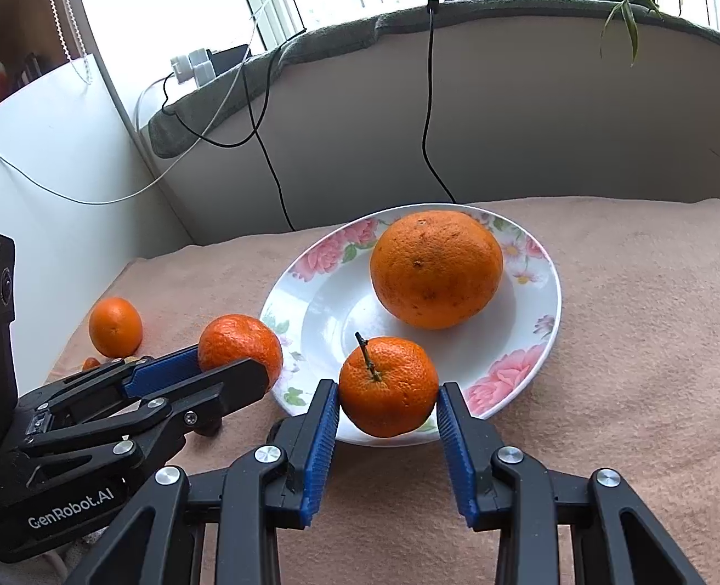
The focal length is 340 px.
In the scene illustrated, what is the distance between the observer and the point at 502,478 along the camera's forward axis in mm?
66

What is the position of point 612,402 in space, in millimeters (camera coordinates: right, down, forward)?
(125, 54, 127)

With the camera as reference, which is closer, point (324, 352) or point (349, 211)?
point (324, 352)

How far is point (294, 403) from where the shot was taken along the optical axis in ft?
0.523

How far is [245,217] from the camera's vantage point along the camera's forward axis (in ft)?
1.755

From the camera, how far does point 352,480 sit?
0.487ft

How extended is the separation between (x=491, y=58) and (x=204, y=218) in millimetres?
528

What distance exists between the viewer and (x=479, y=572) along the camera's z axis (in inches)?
3.80

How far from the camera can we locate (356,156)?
0.414 meters

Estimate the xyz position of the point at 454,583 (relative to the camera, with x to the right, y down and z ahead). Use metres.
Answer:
(0.036, 0.120, 0.097)

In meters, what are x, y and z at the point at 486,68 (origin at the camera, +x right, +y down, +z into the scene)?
(0.136, -0.253, 0.299)

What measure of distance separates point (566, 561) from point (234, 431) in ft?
0.652

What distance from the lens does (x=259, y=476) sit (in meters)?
0.068

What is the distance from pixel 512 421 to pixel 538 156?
343mm

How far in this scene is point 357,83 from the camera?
347 millimetres

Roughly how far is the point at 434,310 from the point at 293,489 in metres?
0.115

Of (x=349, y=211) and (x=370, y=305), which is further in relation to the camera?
(x=349, y=211)

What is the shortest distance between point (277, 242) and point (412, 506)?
28.4 centimetres

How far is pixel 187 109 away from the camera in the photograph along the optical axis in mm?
413

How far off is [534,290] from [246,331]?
0.148m

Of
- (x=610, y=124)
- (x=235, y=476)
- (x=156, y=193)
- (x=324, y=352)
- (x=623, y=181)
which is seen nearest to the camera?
(x=235, y=476)

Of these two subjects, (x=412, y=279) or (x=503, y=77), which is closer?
(x=412, y=279)

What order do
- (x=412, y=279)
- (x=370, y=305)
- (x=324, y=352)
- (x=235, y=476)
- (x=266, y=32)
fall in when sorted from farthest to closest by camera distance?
(x=266, y=32), (x=370, y=305), (x=324, y=352), (x=412, y=279), (x=235, y=476)
